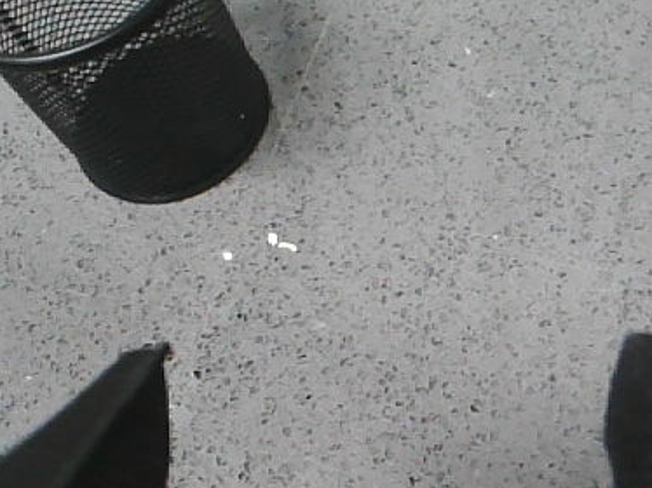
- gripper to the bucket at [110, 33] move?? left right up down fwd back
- Left by 82 mm, up by 20 mm, forward by 154 mm
